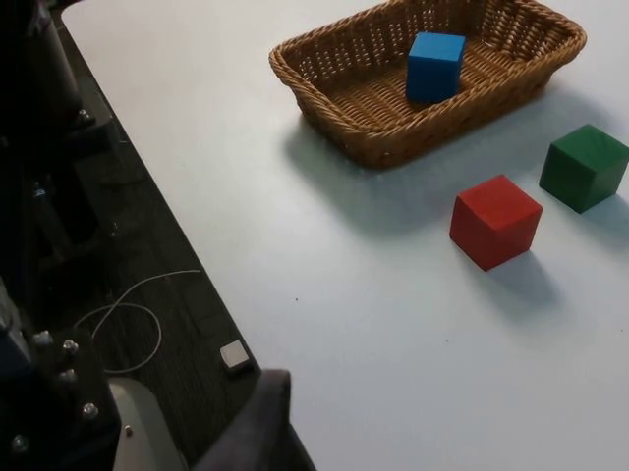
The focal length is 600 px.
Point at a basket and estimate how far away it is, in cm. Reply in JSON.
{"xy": [374, 137], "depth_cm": 52.7}
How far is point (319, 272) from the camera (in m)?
0.507
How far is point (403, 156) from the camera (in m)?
0.583
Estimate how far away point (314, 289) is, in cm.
49.4
